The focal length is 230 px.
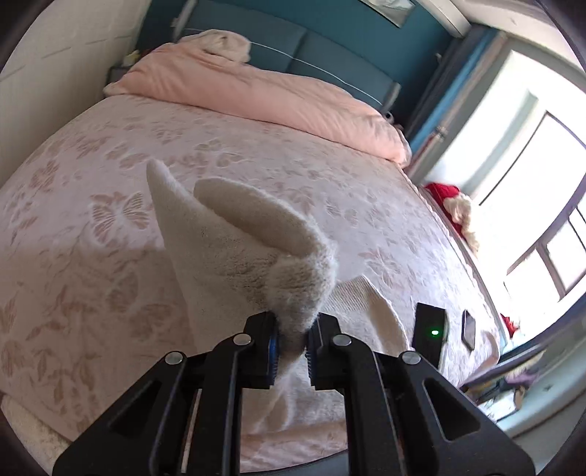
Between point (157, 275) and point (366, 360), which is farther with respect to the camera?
point (157, 275)

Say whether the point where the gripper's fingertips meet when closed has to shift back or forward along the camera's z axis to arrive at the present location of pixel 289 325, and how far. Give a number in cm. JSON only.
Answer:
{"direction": "back", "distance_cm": 4.2}

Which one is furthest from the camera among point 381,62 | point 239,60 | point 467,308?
point 381,62

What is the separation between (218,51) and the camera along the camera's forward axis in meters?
0.91

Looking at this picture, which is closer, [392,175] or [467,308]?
[467,308]

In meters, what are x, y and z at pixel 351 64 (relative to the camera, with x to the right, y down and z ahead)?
(0.486, -1.461, 1.426)

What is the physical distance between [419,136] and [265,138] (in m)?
1.71

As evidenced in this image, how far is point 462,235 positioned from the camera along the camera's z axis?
60.89 inches

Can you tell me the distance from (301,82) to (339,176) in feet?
2.50

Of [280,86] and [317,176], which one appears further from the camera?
[280,86]

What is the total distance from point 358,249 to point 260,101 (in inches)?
28.17

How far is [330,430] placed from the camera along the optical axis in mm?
226

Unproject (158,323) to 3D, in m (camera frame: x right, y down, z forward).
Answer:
(-0.175, 0.110, 0.242)

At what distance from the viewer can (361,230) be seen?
24.33 inches

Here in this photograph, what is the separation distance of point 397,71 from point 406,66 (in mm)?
144

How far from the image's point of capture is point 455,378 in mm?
382

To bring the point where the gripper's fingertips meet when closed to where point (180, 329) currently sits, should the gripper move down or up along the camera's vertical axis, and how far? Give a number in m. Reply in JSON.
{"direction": "down", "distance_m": 0.084}

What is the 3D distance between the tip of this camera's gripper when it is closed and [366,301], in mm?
317

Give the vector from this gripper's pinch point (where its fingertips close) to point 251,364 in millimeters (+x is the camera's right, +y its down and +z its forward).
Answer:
(-14, 7, -65)

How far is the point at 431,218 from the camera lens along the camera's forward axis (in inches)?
40.36

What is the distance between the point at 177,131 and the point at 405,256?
80.2cm

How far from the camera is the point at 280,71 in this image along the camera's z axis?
1367mm

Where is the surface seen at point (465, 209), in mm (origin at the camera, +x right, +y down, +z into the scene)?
(1451, -243, 1480)

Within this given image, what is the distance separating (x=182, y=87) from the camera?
659mm

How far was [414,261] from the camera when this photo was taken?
25.67 inches

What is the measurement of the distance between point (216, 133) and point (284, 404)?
28.75 inches

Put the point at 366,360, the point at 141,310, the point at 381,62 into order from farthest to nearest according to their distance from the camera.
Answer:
the point at 381,62 → the point at 141,310 → the point at 366,360
